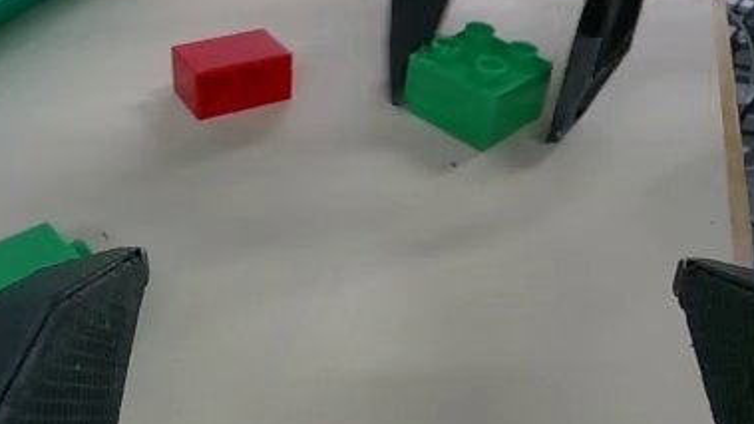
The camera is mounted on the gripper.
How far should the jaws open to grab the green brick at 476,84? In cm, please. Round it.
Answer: 4
